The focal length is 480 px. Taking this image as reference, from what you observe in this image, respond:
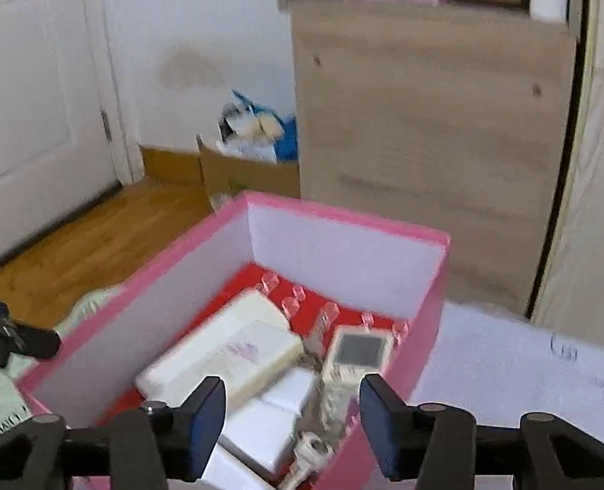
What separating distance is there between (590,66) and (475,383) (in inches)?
17.77

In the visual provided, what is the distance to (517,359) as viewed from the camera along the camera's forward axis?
0.422m

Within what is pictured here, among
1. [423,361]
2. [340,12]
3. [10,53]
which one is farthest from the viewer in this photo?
[10,53]

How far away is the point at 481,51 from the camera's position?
24.94 inches

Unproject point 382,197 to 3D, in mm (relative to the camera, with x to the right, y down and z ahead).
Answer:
(141, -84, 847)

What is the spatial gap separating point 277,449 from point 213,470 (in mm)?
59

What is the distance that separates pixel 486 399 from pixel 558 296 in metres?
0.423

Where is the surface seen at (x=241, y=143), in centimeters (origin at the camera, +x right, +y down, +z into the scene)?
(-15.1, -25.7, 121.6)

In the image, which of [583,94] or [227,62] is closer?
[583,94]

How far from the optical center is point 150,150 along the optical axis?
1662 mm

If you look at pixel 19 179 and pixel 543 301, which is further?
pixel 19 179

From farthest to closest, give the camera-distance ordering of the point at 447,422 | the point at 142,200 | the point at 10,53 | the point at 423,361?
1. the point at 142,200
2. the point at 10,53
3. the point at 423,361
4. the point at 447,422

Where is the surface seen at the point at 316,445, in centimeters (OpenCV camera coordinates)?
(1.1, 14.4, 33.3)

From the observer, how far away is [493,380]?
1.321 ft

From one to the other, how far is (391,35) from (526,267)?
430mm

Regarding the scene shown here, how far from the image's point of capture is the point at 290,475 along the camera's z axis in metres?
0.317

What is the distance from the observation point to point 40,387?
29.4 centimetres

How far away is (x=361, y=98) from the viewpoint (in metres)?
0.775

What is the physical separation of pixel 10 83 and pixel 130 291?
1.186 metres

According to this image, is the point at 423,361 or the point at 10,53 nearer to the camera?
the point at 423,361

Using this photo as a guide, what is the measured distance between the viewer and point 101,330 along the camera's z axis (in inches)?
13.49

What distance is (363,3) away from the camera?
69.3cm

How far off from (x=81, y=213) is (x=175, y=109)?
1.515ft
